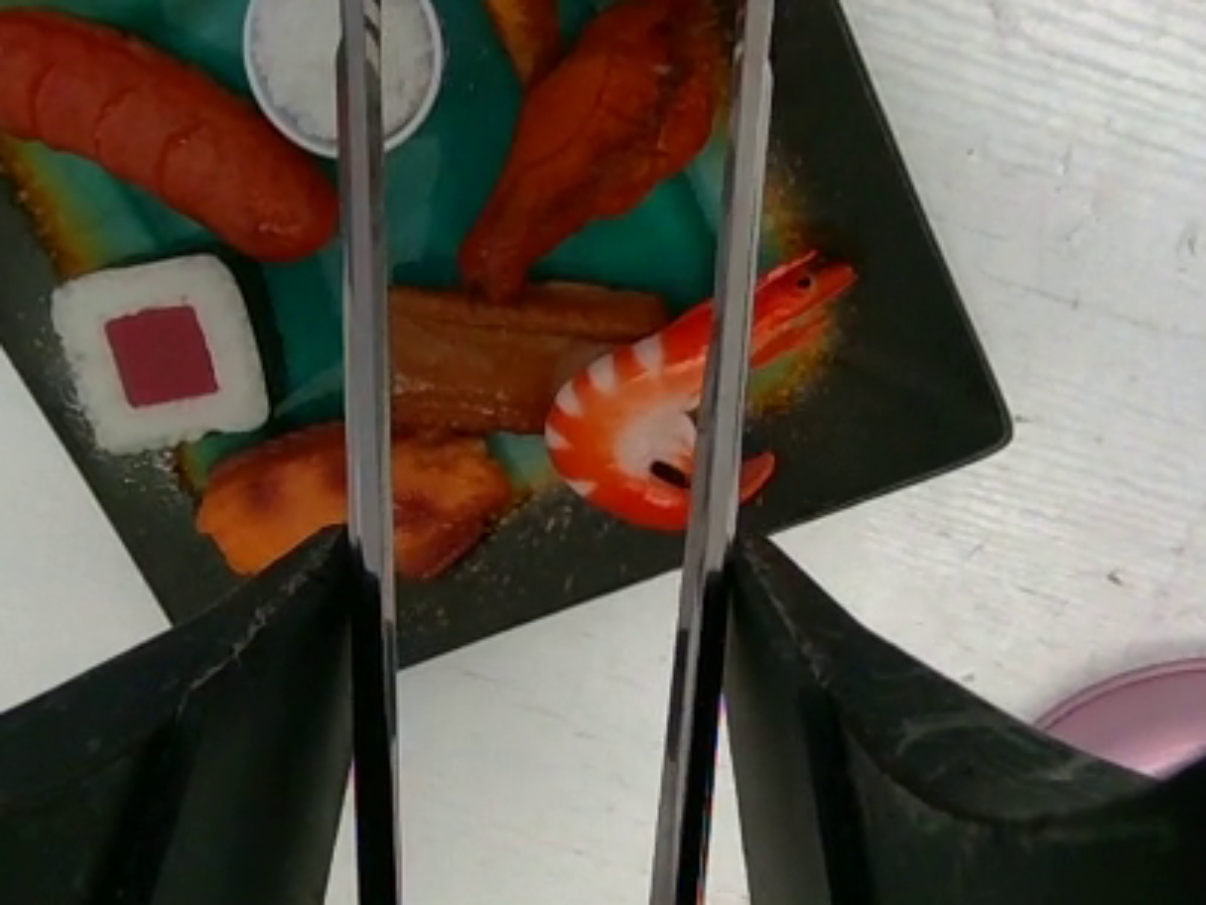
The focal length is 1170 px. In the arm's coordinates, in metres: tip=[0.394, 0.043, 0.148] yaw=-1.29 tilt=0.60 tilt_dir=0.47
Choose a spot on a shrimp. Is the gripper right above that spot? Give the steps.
Shrimp: at (617, 430)
Going straight down, the gripper lands at: (625, 368)
Offset right in the picture ≈ -0.002 m
Offset up in the picture ≈ -0.014 m
Picture right, in the arm's axes = (cos(yaw), sin(yaw)) = (cos(-1.29), sin(-1.29)) = (0.277, -0.961)
Picture up, in the arm's axes = (-sin(yaw), cos(yaw)) = (0.961, 0.277)
Move = offset right * picture right + offset up * picture up = -0.002 * (0.277, -0.961) + (-0.014) * (0.961, 0.277) = (-0.014, -0.002) m
New position = tip + move = (0.394, 0.043) + (-0.014, -0.002) = (0.380, 0.041) m
Length of the move = sqrt((-0.014)^2 + (-0.002)^2) = 0.014 m
Lined up (within 0.02 m)? 0.014 < 0.02, so yes
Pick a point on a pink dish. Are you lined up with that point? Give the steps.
Pink dish: at (1159, 715)
Going straight down, the gripper lands at: (625, 368)
Offset right in the picture ≈ 0.125 m
Offset up in the picture ≈ -0.087 m
Picture right, in the arm's axes = (cos(yaw), sin(yaw)) = (cos(-1.29), sin(-1.29)) = (0.277, -0.961)
Picture up, in the arm's axes = (-sin(yaw), cos(yaw)) = (0.961, 0.277)
Move = offset right * picture right + offset up * picture up = 0.125 * (0.277, -0.961) + (-0.087) * (0.961, 0.277) = (-0.049, -0.144) m
New position = tip + move = (0.394, 0.043) + (-0.049, -0.144) = (0.345, -0.101) m
Length of the move = sqrt((-0.049)^2 + (-0.144)^2) = 0.152 m
Lined up (within 0.02 m)? 0.152 >= 0.02, so no
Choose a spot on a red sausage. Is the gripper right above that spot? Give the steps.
Red sausage: at (49, 75)
Going straight down, the gripper lands at: (625, 368)
Offset right in the picture ≈ -0.120 m
Offset up in the picture ≈ 0.059 m
Picture right, in the arm's axes = (cos(yaw), sin(yaw)) = (cos(-1.29), sin(-1.29)) = (0.277, -0.961)
Picture up, in the arm's axes = (-sin(yaw), cos(yaw)) = (0.961, 0.277)
Move = offset right * picture right + offset up * picture up = -0.120 * (0.277, -0.961) + 0.059 * (0.961, 0.277) = (0.023, 0.132) m
New position = tip + move = (0.394, 0.043) + (0.023, 0.132) = (0.417, 0.175) m
Length of the move = sqrt(0.023^2 + 0.132^2) = 0.134 m
Lined up (within 0.02 m)? 0.134 >= 0.02, so no
